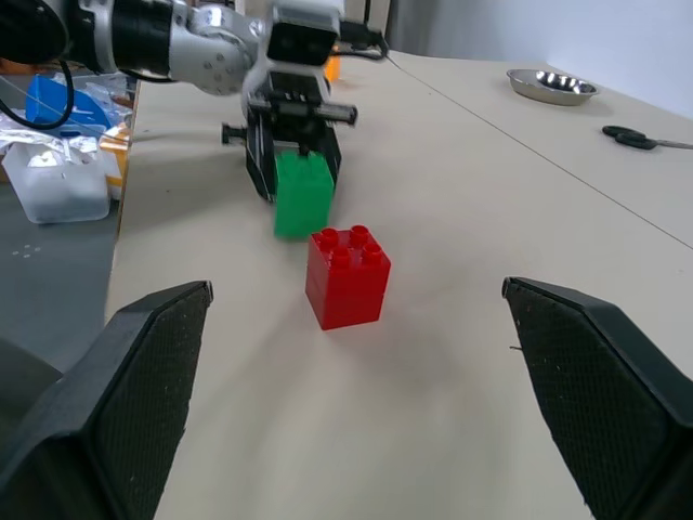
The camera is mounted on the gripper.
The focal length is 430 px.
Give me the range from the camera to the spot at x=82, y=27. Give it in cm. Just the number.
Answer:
29.9
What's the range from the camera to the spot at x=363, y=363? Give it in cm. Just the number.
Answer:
20.9
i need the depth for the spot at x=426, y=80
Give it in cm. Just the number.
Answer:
68.5
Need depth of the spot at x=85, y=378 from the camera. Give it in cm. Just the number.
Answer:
6.0
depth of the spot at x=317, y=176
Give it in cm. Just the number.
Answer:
26.3
